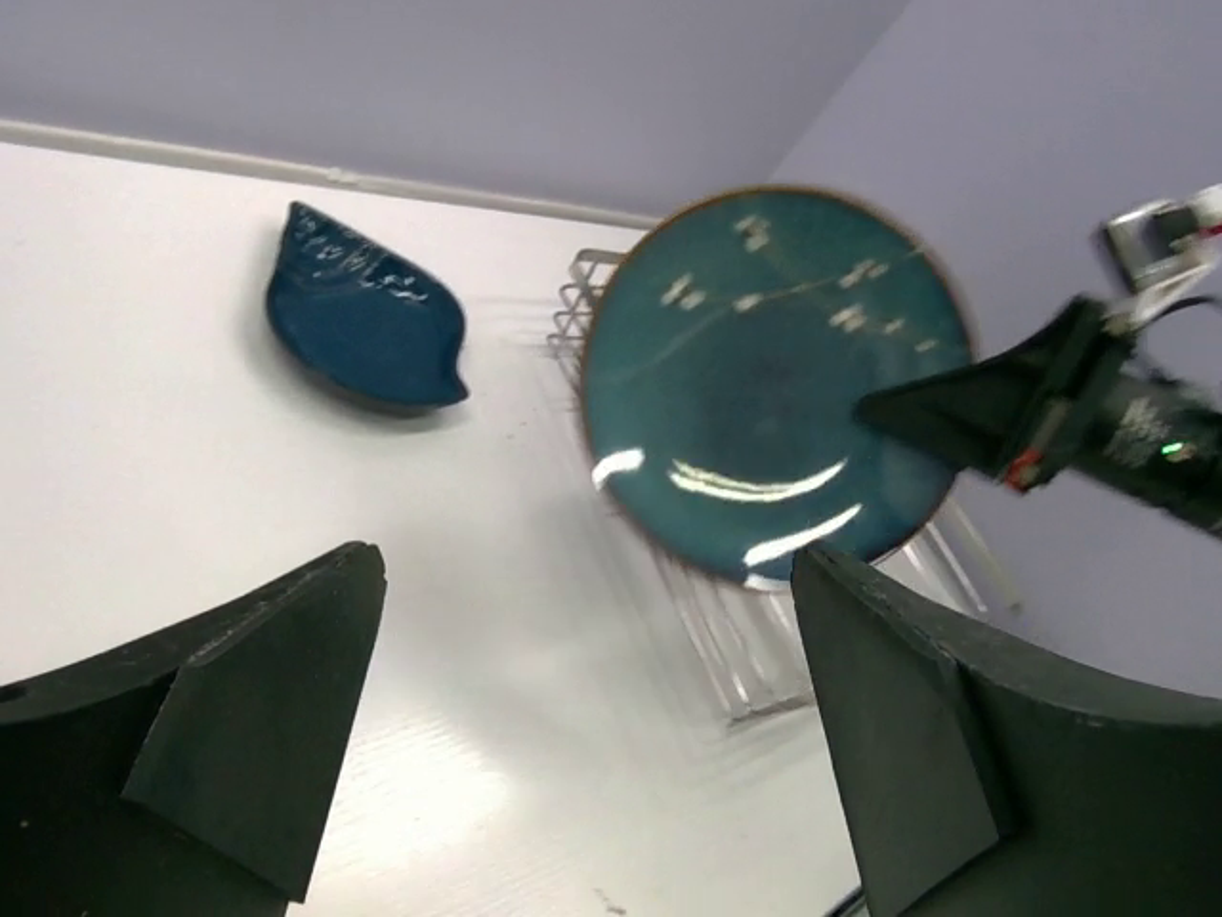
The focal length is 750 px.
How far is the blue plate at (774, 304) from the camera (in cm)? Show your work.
Actual size ≈ 20.5 cm
Opposite edges: (742, 581), (805, 190)
Size in the image = √((805 - 742)² + (581 - 190)²) = 396 px
Depth = focal length · actual size / size in the image = 750 · 20.5 / 396 = 38.8 cm
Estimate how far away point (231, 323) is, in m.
0.53
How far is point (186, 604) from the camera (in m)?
0.41
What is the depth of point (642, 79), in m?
0.77
